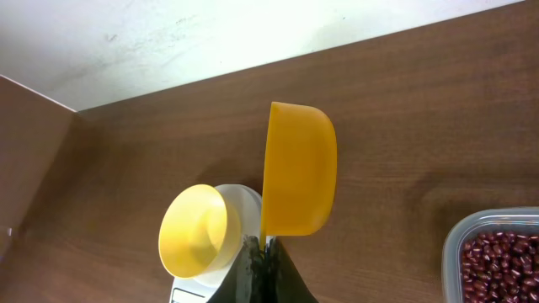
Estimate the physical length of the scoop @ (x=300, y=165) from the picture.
0.048 meters
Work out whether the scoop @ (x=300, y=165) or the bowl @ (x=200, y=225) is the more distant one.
the bowl
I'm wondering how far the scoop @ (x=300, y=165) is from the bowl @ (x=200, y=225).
0.346 meters
